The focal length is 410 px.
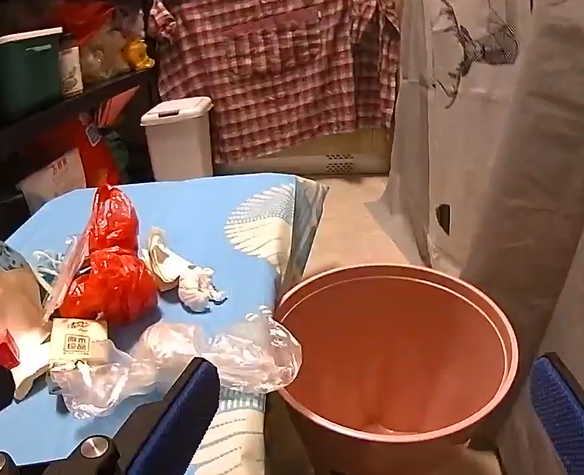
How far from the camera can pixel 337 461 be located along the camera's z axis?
0.331 meters

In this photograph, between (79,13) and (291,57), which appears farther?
(291,57)

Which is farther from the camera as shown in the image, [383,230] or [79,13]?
[383,230]

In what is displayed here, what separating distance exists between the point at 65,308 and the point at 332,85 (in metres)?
1.166

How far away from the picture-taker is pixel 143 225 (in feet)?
1.815

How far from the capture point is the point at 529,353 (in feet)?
1.365

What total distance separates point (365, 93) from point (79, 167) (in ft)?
3.036

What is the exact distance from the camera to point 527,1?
0.372 metres

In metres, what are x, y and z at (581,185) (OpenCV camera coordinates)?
(0.275, -0.054, 0.321)

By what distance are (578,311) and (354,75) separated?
1.123m

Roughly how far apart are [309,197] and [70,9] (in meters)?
0.809

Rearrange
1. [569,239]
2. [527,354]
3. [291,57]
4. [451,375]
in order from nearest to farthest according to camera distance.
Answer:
[569,239]
[527,354]
[451,375]
[291,57]

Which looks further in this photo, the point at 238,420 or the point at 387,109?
the point at 387,109

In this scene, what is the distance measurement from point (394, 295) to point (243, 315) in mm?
207

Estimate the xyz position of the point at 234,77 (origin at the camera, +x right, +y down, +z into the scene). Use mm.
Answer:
(-209, -531, 1293)

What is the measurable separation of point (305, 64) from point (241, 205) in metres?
0.868

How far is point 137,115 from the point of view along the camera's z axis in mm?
1316

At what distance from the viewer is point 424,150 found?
88.9cm

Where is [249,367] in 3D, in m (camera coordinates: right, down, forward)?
(-0.034, 0.096, 0.295)

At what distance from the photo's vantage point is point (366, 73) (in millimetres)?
1264

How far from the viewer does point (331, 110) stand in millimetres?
1331

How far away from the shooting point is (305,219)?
66.6cm

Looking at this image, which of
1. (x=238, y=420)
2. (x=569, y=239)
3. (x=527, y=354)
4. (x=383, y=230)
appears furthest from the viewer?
(x=383, y=230)
